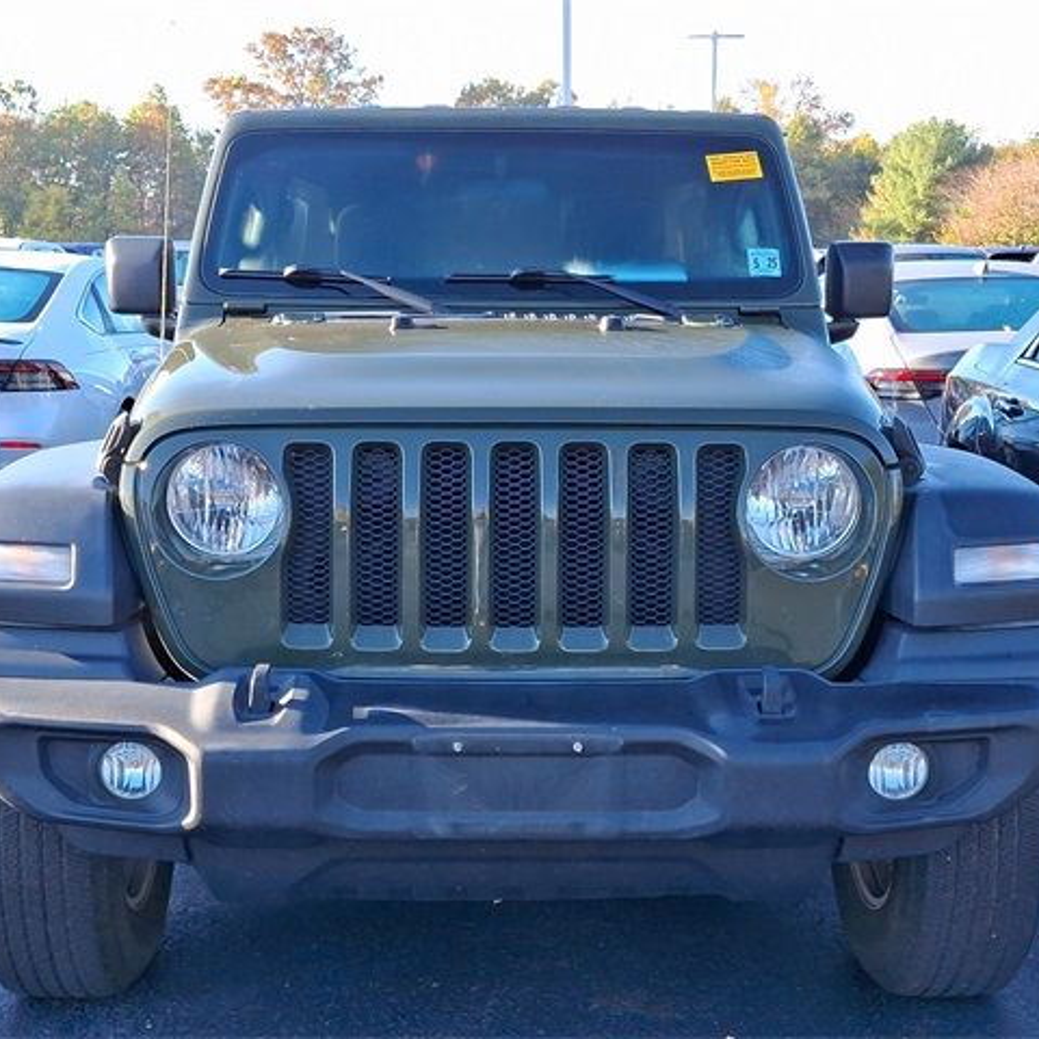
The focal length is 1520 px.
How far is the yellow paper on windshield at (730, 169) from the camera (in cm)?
422.7
